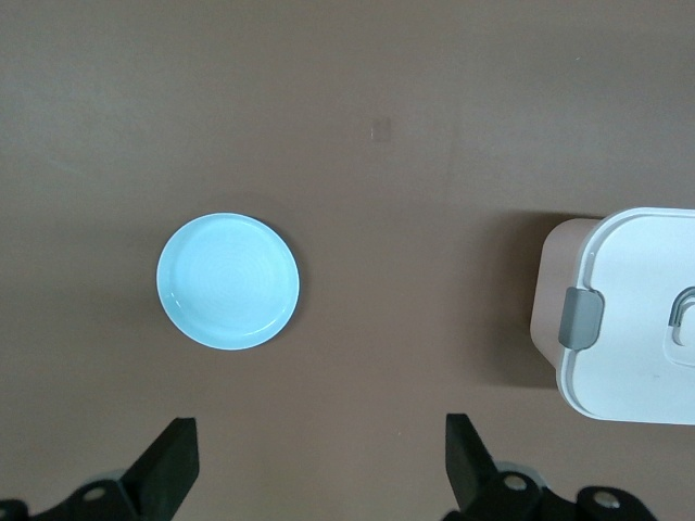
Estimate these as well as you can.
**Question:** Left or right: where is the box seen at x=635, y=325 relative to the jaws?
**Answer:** right

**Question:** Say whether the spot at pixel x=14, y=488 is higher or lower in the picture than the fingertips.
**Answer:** lower

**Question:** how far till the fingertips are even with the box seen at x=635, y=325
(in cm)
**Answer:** 27.3 cm

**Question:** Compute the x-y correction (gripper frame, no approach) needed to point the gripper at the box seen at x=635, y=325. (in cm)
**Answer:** 30.9 cm to the right and 2.5 cm down

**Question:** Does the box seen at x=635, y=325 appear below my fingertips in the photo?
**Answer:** no

